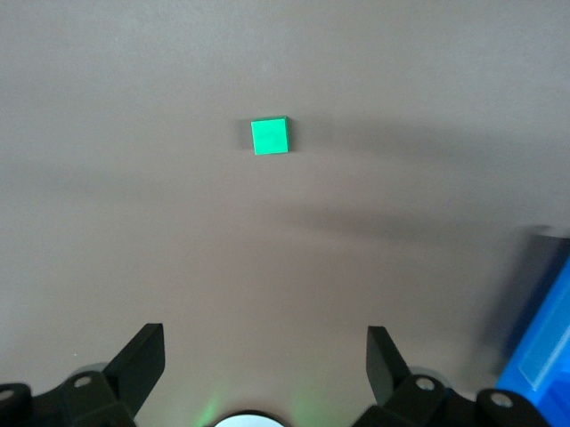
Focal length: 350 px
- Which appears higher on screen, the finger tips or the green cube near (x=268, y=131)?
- the green cube near (x=268, y=131)
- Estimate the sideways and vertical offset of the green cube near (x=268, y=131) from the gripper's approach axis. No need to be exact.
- 1 cm to the left, then 13 cm up
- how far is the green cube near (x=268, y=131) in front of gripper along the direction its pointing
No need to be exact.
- 20 cm
